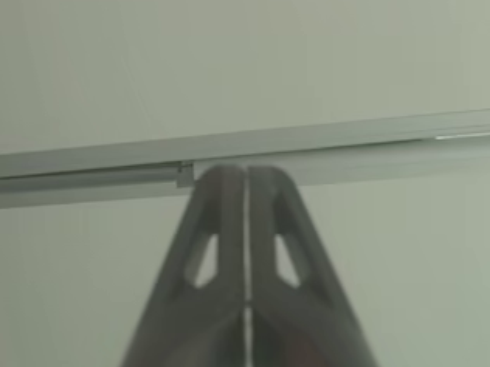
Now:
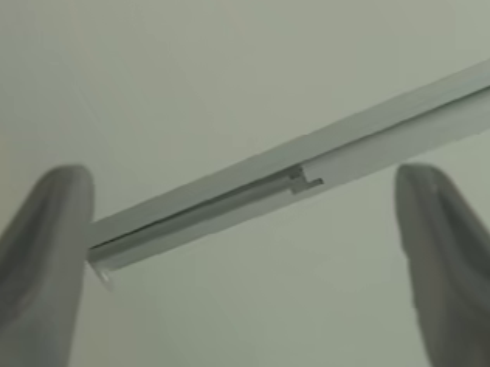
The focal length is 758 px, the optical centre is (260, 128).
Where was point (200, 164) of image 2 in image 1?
[96, 133]
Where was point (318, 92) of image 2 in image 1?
[231, 99]
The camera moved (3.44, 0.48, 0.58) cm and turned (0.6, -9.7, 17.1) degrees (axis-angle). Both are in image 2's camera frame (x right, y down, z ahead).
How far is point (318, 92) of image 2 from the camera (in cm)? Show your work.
In image 1: (231, 99)
Lens distortion: small
Corrected for the turn = (231, 99) rotated by (-0.6, 9.7, -17.1) degrees = (352, 97)
Shift in x = 352 − 318 = 34 px
Pixels from centre = 352 − 260 = 92 px
Depth = (focal length × move right − pixels from centre × move ahead) ÷ shift = (758 × 3.44 − 92 × 0.58) ÷ 34 = (2607.52 − 53.36) ÷ 34 = 2554.16 ÷ 34 = 75.1 cm
